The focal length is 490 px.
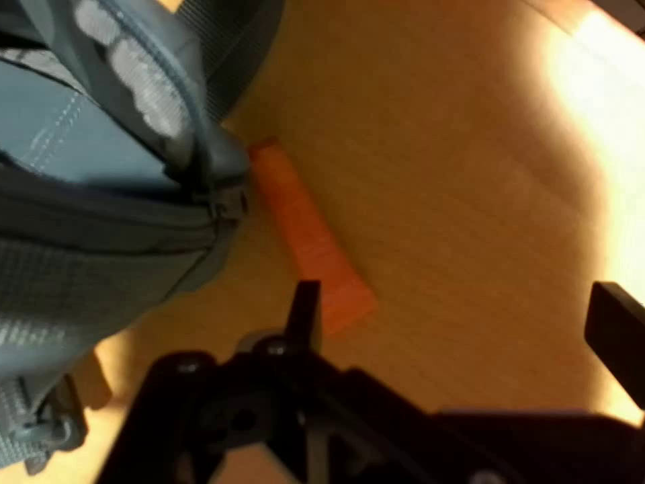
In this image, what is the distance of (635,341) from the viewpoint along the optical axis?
0.126m

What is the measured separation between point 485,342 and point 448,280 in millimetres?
38

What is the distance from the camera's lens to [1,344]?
119 millimetres

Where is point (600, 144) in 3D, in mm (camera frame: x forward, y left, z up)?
(232, -137, 48)

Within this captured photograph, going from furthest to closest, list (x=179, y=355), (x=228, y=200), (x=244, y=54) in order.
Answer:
(x=244, y=54) > (x=228, y=200) > (x=179, y=355)

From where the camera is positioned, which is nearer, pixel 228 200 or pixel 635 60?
pixel 228 200

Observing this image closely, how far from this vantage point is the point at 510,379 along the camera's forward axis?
24.7cm

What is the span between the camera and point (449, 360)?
24.7 centimetres

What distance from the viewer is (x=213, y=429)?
111 millimetres

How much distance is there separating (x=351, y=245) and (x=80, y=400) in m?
0.154

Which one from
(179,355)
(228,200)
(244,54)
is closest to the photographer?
(179,355)

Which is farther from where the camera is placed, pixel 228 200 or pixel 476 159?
pixel 476 159

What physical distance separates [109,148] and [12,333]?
124 millimetres

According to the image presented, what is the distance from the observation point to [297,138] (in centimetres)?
23.8

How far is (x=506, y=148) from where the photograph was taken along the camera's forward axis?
0.769ft

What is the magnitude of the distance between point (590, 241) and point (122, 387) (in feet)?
0.804

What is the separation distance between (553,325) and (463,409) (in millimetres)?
63

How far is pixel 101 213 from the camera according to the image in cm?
11.8

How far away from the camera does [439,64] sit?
0.760 feet

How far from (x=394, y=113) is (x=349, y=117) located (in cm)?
2.1

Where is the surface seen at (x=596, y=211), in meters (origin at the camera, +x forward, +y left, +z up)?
(0.236, -0.137, 0.015)

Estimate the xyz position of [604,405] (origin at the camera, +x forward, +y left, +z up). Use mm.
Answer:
(247, -147, -86)

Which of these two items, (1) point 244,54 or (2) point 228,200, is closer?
(2) point 228,200
